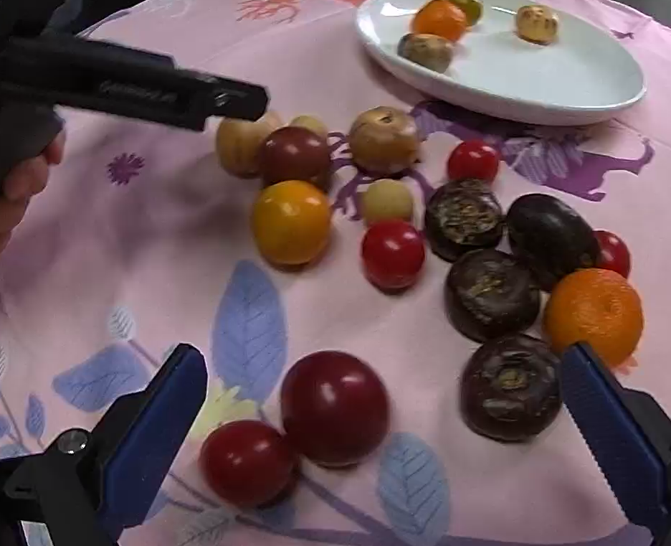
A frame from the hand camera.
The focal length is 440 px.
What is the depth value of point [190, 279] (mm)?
206 mm
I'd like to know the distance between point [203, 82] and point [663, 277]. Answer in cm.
24.4 cm
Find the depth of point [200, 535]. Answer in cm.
13.5 cm
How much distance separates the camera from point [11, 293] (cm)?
19.6 cm
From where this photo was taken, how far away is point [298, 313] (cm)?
19.5 cm
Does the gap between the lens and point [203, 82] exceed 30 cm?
nope
